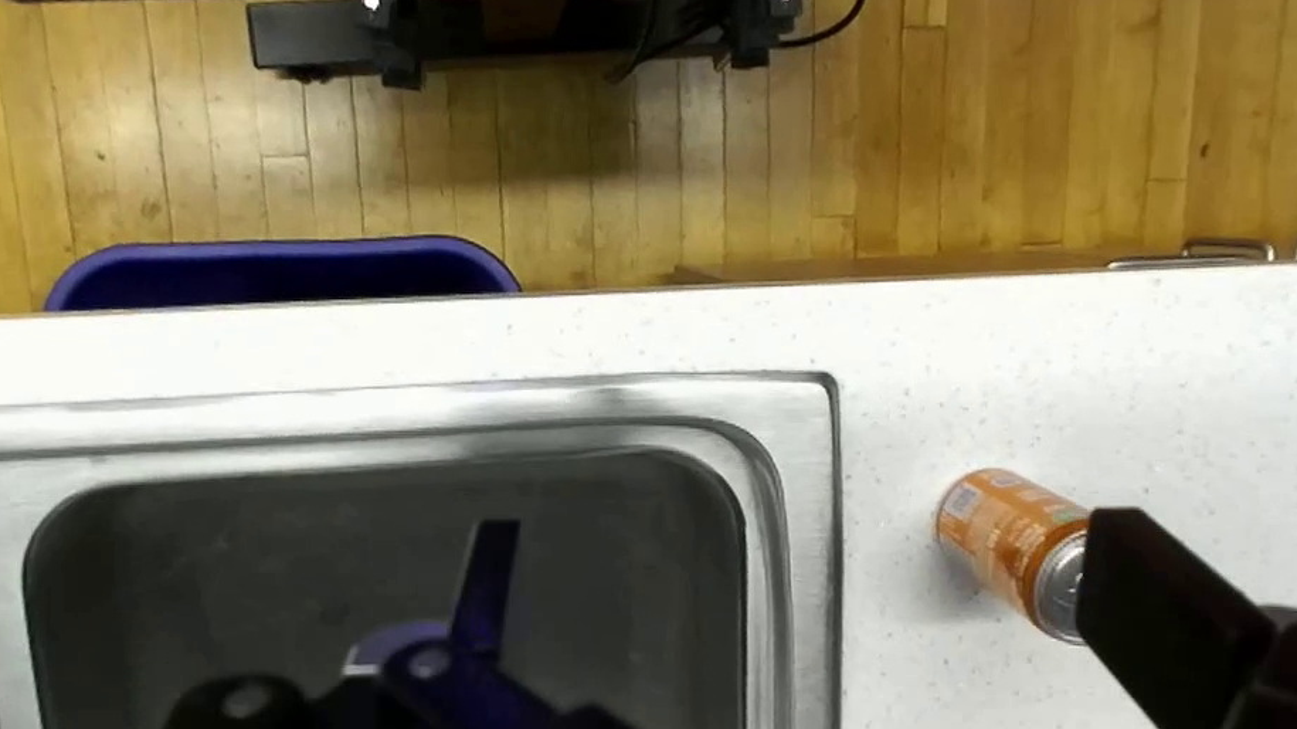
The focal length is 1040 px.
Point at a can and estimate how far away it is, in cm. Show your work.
Position in the image: (1005, 524)
Endpoints: (994, 592), (1065, 498)
Apparent span = √((1065 − 994)² + (592 − 498)²) = 118 px
Physical span ≈ 5.7 cm
Distance = focal length × physical span / apparent span = 1040 × 5.7 / 118 = 50.2 cm
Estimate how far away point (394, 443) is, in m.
0.499
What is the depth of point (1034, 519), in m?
0.495
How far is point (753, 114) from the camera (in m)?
1.310
